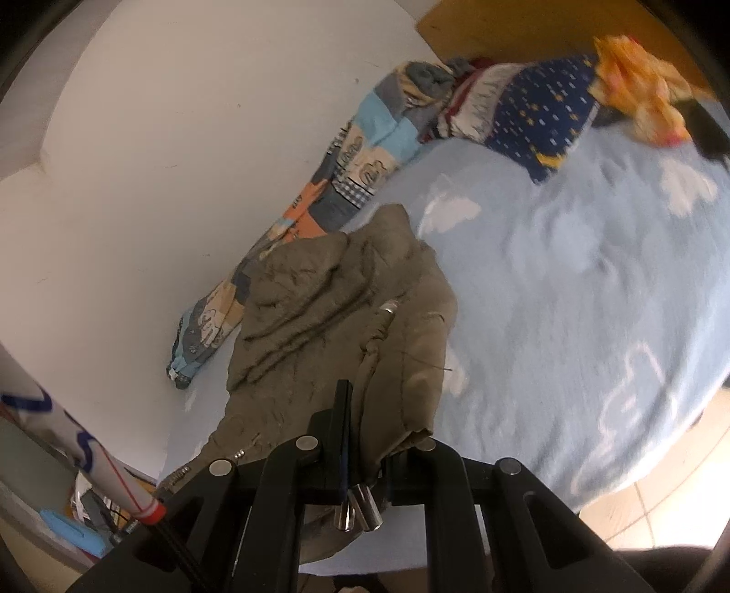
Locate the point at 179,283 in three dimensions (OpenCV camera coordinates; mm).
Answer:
(-1093, -191, 1443)

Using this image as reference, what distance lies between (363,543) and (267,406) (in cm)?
26.7

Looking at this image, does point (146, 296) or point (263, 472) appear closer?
point (263, 472)

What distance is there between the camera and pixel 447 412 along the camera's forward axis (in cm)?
25.1

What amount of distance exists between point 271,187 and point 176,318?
926mm

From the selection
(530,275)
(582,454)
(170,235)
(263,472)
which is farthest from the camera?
(170,235)

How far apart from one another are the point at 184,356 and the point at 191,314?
27.1 centimetres

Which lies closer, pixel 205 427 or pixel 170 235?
pixel 205 427

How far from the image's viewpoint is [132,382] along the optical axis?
3.127ft

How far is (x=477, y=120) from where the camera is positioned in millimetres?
543

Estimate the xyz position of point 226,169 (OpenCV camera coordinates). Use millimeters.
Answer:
(-644, -700, 1113)

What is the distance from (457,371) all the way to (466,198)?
1.078 feet

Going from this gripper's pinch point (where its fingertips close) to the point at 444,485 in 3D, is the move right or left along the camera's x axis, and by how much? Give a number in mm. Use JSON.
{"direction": "right", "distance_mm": 20}

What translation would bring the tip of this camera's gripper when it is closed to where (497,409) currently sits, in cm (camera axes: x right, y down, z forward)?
(11.8, 4.5, 8.4)

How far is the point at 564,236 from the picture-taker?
25.0cm

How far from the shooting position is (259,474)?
0.069 meters

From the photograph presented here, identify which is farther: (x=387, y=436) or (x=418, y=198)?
(x=418, y=198)

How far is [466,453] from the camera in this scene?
212mm

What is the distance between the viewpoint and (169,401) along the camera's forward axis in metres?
1.074

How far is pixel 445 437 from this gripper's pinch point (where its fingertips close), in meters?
0.154

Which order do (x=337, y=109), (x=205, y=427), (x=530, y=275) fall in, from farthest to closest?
(x=337, y=109) > (x=205, y=427) > (x=530, y=275)

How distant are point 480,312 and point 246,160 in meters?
1.280

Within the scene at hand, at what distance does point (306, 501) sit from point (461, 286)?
30.7 cm

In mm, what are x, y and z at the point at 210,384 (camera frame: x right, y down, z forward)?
(-540, 249, 891)

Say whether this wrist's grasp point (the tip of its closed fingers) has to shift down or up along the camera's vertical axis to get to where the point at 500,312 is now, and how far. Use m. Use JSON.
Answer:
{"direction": "up", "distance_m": 0.039}

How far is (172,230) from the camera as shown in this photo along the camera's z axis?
125.0 cm

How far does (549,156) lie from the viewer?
323 millimetres
